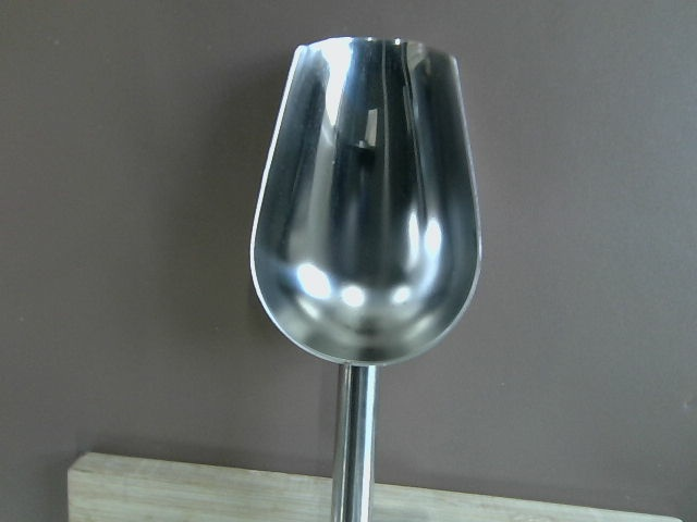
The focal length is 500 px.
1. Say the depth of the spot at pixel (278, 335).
0.276 m
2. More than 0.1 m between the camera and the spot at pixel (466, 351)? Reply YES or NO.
YES
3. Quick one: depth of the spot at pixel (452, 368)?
0.275 m
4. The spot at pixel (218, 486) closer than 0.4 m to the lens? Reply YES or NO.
YES
